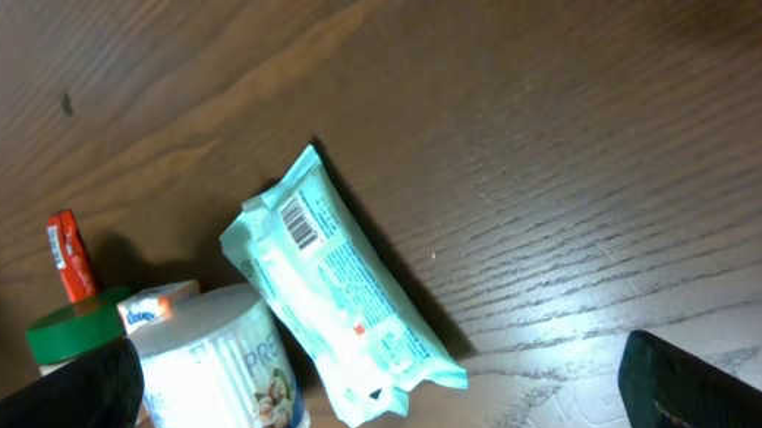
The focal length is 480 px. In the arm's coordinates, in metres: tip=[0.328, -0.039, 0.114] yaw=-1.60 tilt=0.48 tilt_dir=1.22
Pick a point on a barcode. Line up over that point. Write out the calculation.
Barcode: at (304, 233)
Spot straight below the gripper: (503, 212)
Offset right in the picture ≈ -0.090 m
Offset up in the picture ≈ -0.019 m
Picture right, in the arm's axes = (cos(yaw), sin(yaw)) = (cos(-1.60), sin(-1.60)) = (-0.029, -1.000)
Picture up, in the arm's axes = (-sin(yaw), cos(yaw)) = (1.000, -0.029)
Move = offset right × picture right + offset up × picture up = -0.090 × (-0.029, -1.000) + (-0.019) × (1.000, -0.029) = (-0.016, 0.091) m
Target = tip + move = (0.328, -0.039) + (-0.016, 0.091) = (0.312, 0.052) m
Distance to move = √((-0.016)² + 0.091²) = 0.092 m
Lined up before moving (within 0.02 m)? 0.092 ≥ 0.02, so no
